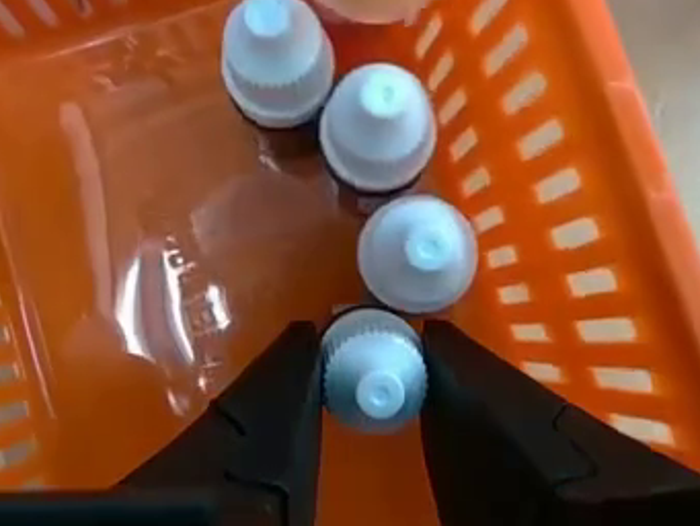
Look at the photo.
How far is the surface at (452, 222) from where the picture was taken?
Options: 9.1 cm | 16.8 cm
9.1 cm
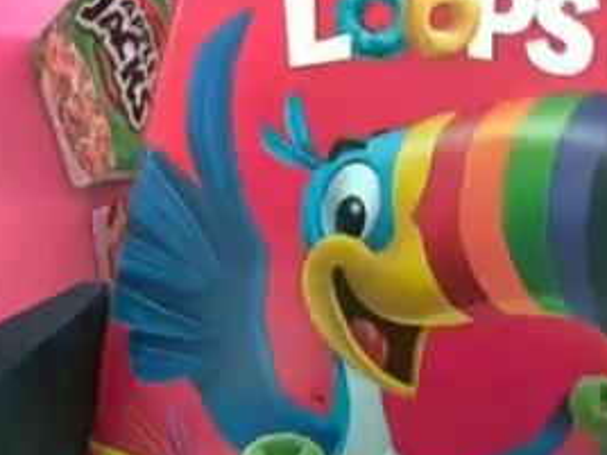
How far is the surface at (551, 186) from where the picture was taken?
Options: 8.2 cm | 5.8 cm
8.2 cm
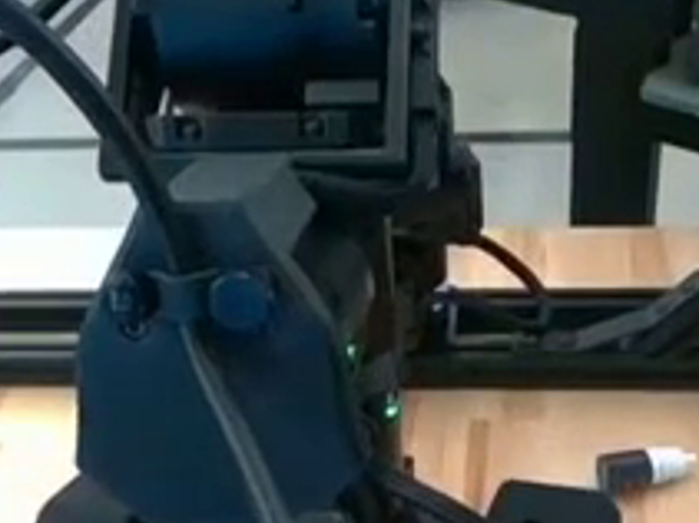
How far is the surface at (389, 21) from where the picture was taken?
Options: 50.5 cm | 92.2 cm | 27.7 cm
27.7 cm
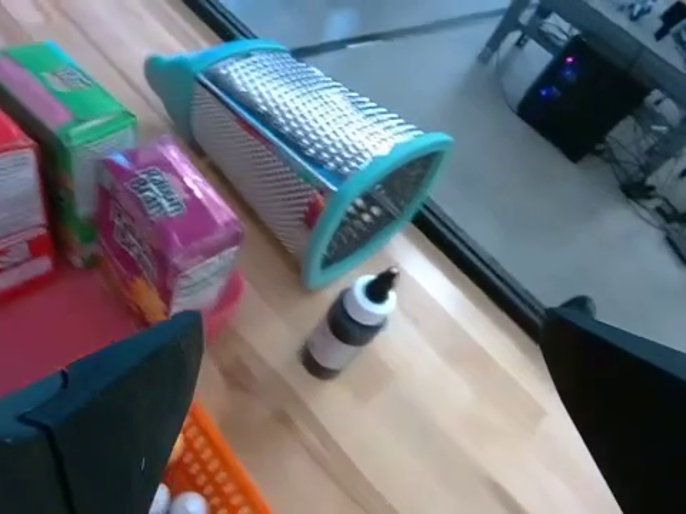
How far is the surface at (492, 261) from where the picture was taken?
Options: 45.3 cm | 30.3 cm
45.3 cm
